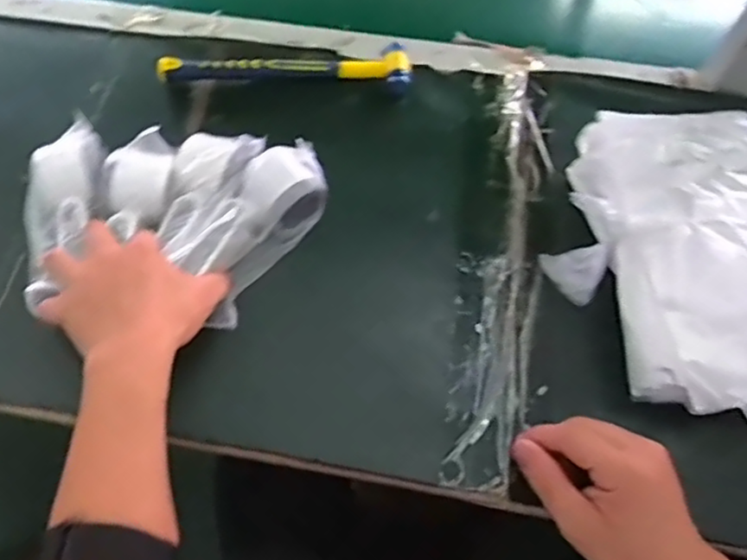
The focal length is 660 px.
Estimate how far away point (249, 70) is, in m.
0.647
